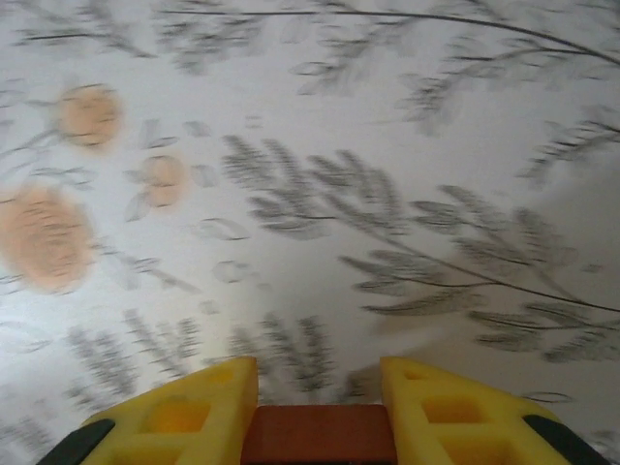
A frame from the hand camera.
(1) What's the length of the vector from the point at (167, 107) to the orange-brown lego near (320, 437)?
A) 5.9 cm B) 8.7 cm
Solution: B)
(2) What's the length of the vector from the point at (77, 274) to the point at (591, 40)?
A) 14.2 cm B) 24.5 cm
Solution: A)
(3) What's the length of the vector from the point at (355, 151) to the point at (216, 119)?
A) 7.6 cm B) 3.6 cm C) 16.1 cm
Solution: B)
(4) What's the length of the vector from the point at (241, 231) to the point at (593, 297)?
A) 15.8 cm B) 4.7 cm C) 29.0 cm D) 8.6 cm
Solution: D)
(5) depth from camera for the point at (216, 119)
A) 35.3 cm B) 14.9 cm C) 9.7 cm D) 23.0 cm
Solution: C)
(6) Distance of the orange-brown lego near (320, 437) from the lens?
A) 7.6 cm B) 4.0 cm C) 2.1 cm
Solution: A)
